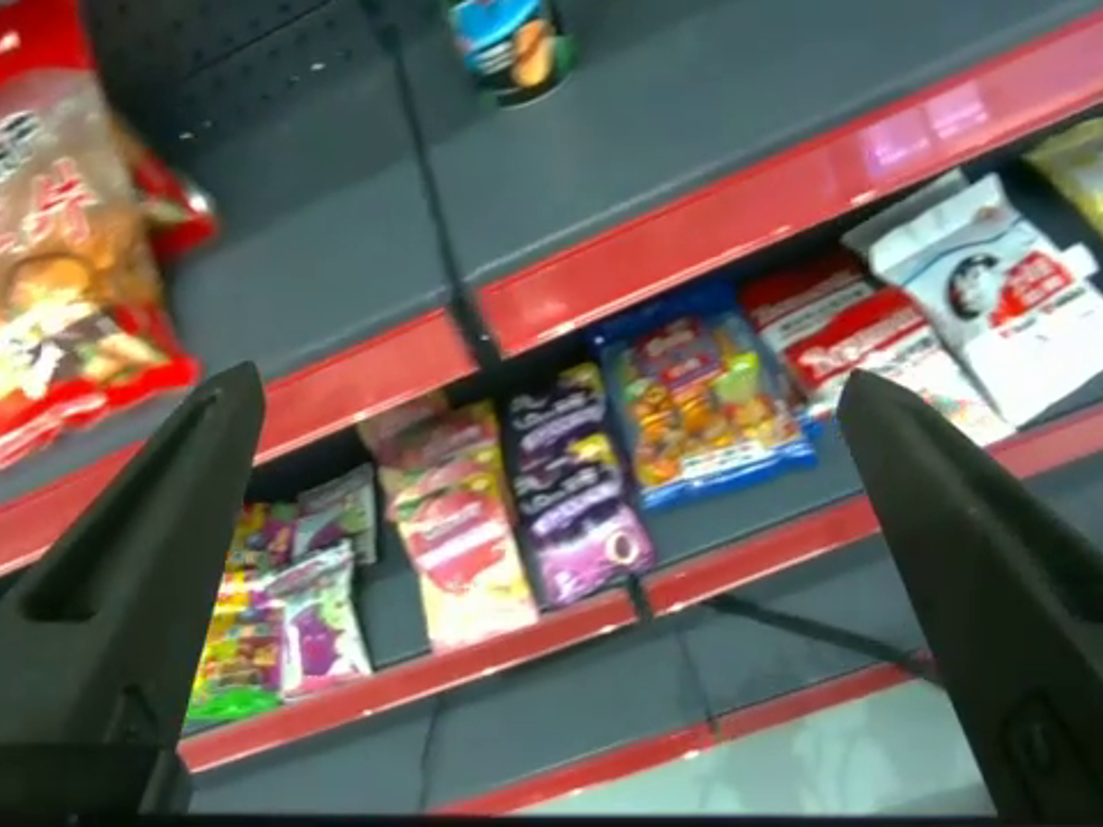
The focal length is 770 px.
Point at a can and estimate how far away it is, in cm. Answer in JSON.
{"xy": [513, 42], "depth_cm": 44.1}
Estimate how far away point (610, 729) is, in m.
1.03
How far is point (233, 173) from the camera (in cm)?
57.3
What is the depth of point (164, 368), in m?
0.44
